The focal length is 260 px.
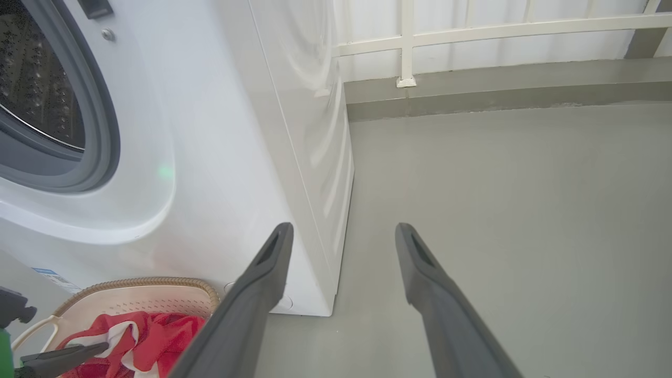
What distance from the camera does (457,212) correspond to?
52.8cm

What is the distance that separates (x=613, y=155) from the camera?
0.569 m

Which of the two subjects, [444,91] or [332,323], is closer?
[332,323]

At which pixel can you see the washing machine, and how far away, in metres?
[220,157], 0.207 metres

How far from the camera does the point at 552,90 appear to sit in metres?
0.739

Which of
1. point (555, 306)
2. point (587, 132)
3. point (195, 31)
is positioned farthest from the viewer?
point (587, 132)

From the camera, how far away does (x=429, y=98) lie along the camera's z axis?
0.795 metres

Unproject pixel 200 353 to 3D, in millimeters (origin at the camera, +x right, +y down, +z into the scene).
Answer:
(-29, 35, 54)

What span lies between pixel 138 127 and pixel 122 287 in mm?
299

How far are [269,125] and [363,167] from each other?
19.96 inches

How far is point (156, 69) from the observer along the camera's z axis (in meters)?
0.167

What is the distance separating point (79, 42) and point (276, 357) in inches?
16.61

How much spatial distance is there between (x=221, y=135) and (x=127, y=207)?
20.8cm

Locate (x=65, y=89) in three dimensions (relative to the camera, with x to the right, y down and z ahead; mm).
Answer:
(-251, -92, 224)

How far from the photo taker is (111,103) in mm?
210

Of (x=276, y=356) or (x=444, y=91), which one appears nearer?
(x=276, y=356)

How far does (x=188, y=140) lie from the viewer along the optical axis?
20.1 centimetres

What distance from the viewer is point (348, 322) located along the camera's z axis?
0.396 meters
